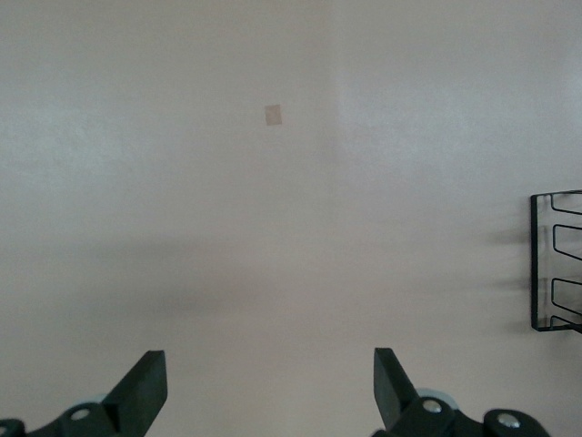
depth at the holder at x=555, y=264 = 0.570 m.
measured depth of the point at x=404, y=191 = 0.553 m.
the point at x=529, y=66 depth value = 0.533 m.
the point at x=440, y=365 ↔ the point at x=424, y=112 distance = 0.415 m.
